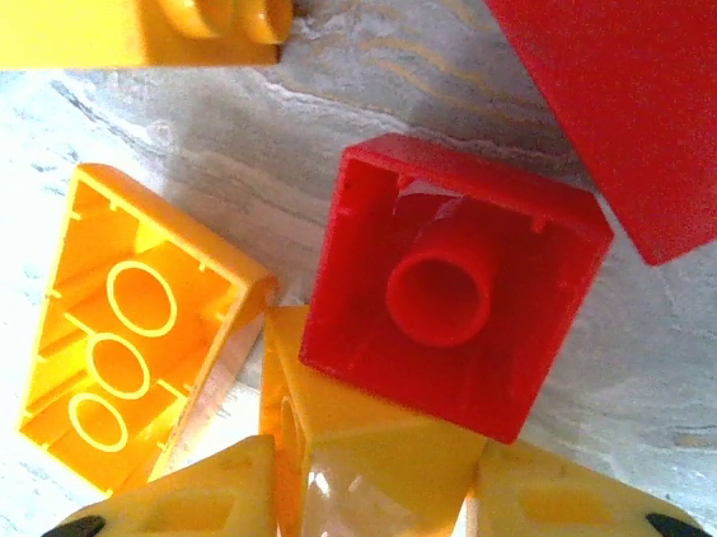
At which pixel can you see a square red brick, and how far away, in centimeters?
(450,300), 6.7 centimeters

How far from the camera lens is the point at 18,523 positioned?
6.33 inches

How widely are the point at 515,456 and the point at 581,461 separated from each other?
0.061ft

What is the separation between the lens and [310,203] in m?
0.088

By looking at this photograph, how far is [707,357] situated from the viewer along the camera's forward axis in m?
0.076

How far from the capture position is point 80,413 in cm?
9.6

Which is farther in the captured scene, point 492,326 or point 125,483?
point 125,483

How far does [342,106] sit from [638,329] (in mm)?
60

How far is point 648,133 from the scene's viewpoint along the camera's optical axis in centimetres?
4.1

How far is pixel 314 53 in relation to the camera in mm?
79

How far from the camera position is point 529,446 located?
0.083 meters

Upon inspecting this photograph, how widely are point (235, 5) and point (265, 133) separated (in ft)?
0.082

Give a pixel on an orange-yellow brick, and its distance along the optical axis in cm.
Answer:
(126, 351), 9.1 cm

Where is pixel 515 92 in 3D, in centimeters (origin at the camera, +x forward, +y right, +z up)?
(7.2, 2.3, 2.6)

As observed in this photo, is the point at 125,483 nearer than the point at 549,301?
No

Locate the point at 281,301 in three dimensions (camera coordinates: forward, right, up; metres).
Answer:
(0.097, -0.015, -0.006)

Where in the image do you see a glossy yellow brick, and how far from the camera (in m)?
[368,465], 0.071 m

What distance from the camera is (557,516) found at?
69 mm

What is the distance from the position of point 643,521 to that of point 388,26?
0.076 metres

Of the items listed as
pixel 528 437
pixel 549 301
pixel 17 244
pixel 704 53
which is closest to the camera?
pixel 704 53
